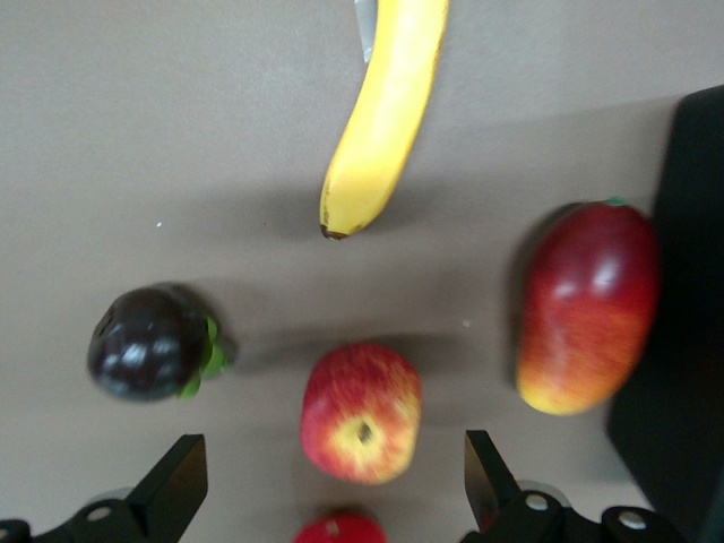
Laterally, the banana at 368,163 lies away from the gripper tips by one centimetre to the right.
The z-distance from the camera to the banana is twenty-one centimetres.
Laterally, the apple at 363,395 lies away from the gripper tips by one centimetre to the right.
